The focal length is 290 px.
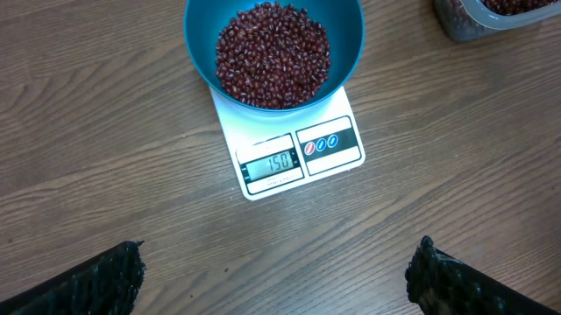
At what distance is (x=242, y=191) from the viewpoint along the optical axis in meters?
0.345

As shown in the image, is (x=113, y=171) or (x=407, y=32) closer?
(x=113, y=171)

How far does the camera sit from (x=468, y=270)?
7.4 cm

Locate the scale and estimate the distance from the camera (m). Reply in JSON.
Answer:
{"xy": [302, 157], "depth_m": 0.337}

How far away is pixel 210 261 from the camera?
0.334 meters

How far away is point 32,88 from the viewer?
0.344 metres

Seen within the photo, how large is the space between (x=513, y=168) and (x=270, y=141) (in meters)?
0.321

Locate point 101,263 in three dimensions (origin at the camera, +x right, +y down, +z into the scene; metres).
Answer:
(-0.048, 0.028, 0.076)

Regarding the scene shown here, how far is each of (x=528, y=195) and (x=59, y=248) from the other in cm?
58.2

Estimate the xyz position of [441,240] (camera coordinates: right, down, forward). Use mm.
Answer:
(200, 102, 354)

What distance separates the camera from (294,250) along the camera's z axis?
342 mm

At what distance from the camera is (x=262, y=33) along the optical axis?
312mm

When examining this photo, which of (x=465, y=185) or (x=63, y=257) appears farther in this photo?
(x=465, y=185)

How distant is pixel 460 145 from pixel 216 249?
1.101 ft

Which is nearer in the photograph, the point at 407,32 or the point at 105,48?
the point at 105,48

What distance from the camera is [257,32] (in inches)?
12.27

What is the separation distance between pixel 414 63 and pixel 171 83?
31.8 centimetres

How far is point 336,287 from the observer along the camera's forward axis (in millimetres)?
340
